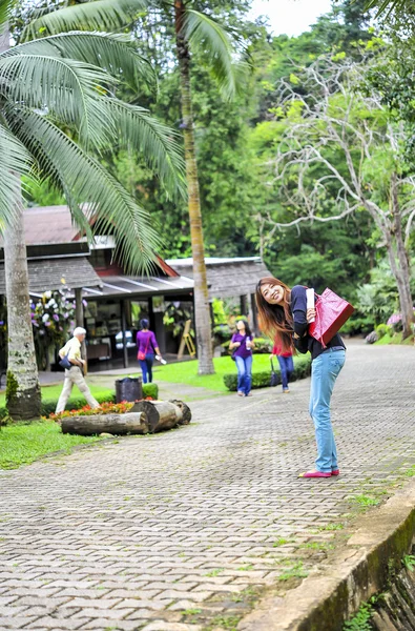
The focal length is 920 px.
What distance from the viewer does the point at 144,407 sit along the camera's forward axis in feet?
45.1

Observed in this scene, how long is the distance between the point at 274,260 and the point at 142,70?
1644 inches

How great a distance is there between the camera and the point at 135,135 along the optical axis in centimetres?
1544

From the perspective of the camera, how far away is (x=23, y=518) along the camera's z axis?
7375mm

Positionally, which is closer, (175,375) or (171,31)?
(175,375)

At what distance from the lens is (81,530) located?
22.0 ft

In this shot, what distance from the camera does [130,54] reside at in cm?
1600

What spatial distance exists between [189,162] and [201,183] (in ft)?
57.9

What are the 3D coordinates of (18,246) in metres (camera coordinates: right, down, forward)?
(-3.27, -1.19, 15.87)

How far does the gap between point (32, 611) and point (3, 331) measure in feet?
75.7

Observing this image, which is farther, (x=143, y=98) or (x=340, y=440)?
(x=143, y=98)

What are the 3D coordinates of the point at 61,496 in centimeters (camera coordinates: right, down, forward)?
(-133, 165, 838)

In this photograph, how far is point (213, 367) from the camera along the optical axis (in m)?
27.2

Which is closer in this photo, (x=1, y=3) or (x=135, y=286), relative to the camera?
(x=1, y=3)

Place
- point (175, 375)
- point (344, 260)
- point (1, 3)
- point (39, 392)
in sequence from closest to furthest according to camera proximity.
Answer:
point (1, 3)
point (39, 392)
point (175, 375)
point (344, 260)

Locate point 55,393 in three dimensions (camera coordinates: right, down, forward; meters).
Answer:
(-3.85, 1.98, 23.20)

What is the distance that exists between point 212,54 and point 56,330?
10079 millimetres

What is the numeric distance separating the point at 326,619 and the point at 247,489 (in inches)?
138

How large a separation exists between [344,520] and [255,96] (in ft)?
152

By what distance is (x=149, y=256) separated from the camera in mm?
14039

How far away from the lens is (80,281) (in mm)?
27516

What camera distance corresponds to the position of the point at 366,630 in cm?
495

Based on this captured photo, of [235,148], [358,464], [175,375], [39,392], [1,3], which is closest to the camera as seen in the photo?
[358,464]
